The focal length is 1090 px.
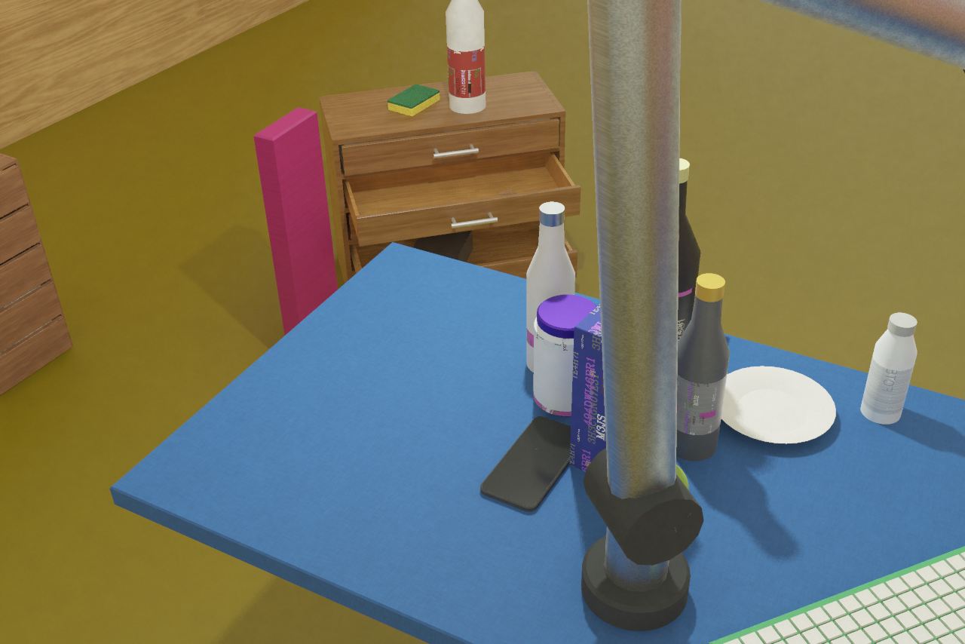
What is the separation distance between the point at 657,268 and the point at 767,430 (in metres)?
0.533

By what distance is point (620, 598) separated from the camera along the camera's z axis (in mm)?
1065

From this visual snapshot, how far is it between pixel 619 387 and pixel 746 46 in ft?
11.491

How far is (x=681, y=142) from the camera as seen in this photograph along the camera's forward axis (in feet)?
11.431

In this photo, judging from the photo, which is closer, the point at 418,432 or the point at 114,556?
the point at 418,432

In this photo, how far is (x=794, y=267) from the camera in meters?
2.878

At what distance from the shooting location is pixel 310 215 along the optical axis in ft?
7.855

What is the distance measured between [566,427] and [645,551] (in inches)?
12.36

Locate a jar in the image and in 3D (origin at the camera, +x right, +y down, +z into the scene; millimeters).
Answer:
(556, 351), at (87, 34, 1278)

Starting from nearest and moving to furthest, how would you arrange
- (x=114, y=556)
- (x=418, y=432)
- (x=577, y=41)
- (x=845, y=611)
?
(x=845, y=611), (x=418, y=432), (x=114, y=556), (x=577, y=41)

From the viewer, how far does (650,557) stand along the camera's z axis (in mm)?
1022

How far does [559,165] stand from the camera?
2.637 m

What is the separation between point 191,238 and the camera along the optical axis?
306.4cm

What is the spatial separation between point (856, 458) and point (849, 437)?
3.7 cm

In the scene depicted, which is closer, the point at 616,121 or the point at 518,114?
the point at 616,121

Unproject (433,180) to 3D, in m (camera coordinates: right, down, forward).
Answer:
(-0.121, -0.350, 2.709)

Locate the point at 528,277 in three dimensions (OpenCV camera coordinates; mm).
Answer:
(56, -55, 1343)

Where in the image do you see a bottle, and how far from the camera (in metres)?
(890, 371), 1.273 metres

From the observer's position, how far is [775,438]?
4.203 ft
